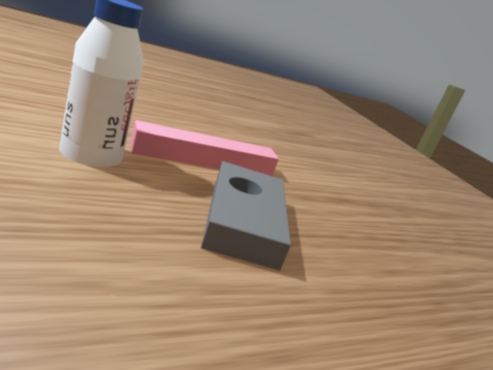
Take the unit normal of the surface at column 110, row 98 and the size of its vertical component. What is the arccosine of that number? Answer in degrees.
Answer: 90°
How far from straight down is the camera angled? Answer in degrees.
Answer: 67°
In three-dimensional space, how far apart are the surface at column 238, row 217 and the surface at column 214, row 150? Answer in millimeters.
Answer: 117 mm
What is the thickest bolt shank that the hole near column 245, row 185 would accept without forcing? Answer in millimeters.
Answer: 26 mm
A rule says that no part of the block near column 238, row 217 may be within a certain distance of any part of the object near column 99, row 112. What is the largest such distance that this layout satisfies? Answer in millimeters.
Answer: 75 mm
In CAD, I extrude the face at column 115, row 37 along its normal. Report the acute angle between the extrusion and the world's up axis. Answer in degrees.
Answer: 66°
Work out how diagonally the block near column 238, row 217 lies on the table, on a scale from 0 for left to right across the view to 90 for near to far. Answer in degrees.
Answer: 88°
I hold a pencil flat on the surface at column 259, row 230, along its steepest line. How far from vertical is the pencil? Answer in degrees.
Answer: 90°
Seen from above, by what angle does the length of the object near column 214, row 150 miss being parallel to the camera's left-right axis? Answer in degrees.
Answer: 16°
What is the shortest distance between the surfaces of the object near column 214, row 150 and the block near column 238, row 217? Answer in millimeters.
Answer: 29 mm
